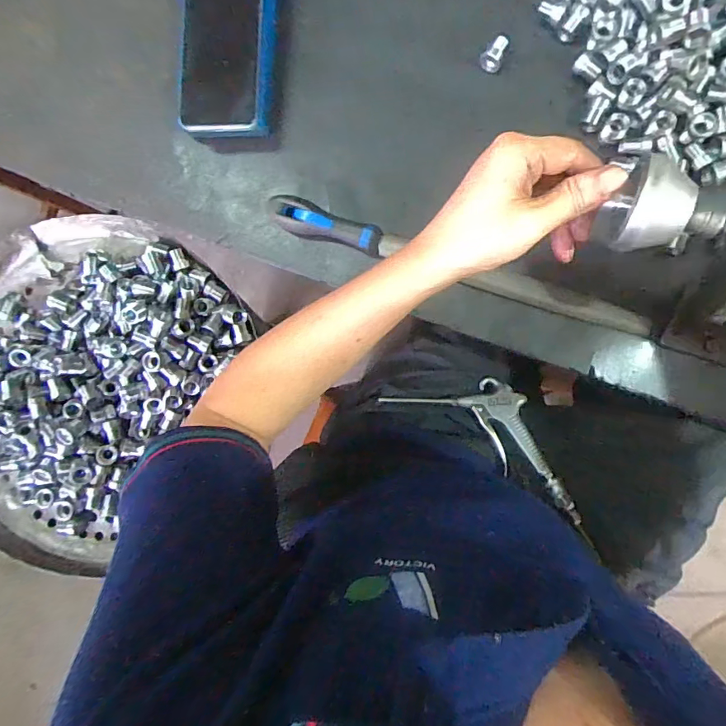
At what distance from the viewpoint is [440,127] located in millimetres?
459

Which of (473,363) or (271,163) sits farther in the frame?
(473,363)

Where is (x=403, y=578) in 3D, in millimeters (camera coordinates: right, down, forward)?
(21, 111, 247)

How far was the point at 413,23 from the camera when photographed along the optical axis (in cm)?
46.8

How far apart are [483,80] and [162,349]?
1.348 ft

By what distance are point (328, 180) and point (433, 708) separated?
0.435 m

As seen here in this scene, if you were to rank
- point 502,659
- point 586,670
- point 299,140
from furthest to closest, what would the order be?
point 299,140 > point 586,670 > point 502,659

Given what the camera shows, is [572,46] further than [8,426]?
No

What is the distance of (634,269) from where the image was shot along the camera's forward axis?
442 mm

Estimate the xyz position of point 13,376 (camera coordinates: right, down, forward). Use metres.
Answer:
(-0.376, 0.015, 0.514)

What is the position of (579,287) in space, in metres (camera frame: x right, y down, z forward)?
(0.204, -0.071, 0.450)

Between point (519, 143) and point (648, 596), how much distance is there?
0.515 m

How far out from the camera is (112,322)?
52.7cm

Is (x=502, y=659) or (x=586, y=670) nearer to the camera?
(x=502, y=659)

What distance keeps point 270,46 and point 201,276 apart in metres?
0.237

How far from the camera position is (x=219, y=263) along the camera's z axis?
3.339 feet

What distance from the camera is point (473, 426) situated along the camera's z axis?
55.3 cm

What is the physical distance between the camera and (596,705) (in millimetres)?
199

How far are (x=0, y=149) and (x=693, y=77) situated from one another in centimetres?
89.9

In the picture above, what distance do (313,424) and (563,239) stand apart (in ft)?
1.544

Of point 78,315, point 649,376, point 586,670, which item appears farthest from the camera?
point 78,315

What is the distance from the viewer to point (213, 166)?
0.508 m

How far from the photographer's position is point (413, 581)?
245mm
